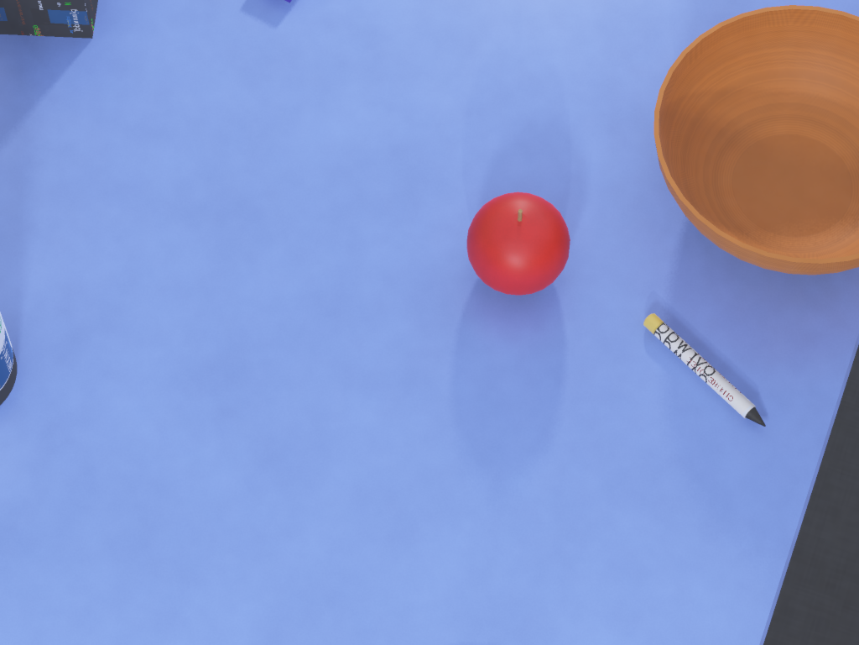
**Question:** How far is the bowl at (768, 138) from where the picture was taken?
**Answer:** 1.50 m

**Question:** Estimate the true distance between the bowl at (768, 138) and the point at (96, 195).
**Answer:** 0.43 m

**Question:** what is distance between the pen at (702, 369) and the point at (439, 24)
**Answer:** 0.30 m

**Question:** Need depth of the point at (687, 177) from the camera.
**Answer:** 1.47 m

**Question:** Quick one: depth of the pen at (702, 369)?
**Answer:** 1.42 m

